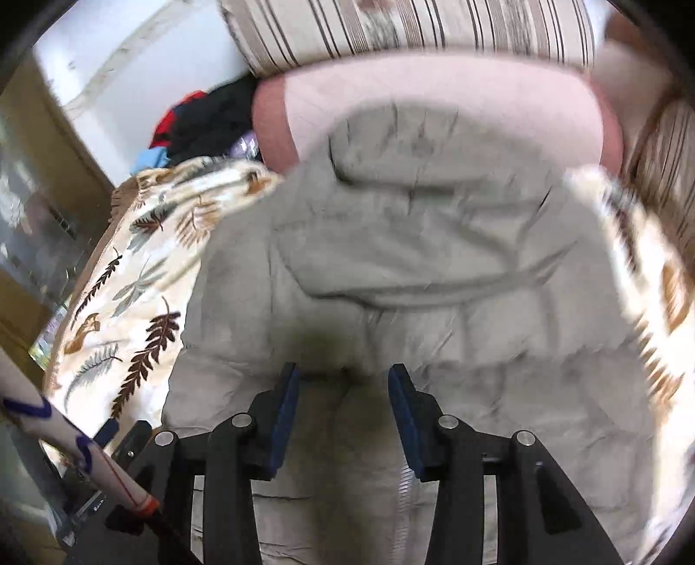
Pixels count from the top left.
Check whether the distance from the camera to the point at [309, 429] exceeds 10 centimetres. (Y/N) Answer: Y
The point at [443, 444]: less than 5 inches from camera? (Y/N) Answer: Y
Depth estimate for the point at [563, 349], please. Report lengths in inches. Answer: 6.6 inches
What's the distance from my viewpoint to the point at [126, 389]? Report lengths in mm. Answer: 253 millimetres
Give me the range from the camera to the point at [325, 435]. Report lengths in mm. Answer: 174 millimetres
